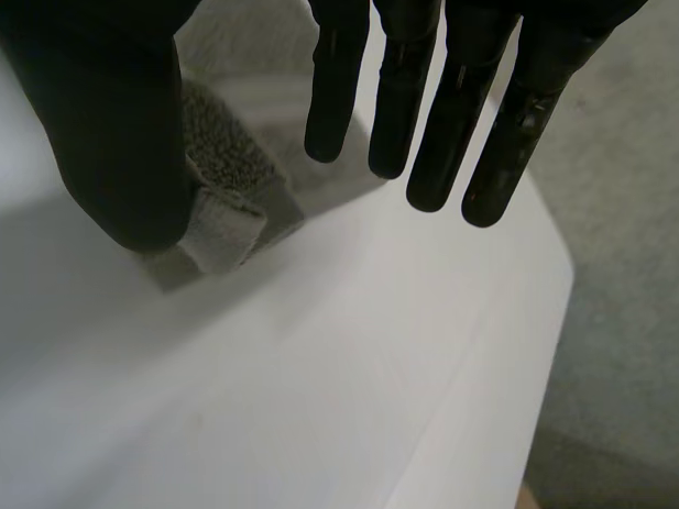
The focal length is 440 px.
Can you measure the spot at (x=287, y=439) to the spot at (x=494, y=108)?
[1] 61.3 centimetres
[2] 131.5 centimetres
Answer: [1] 61.3 centimetres
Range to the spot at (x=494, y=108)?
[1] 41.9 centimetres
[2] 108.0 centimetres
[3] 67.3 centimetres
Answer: [3] 67.3 centimetres
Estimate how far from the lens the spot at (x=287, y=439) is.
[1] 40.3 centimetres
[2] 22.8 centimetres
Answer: [2] 22.8 centimetres
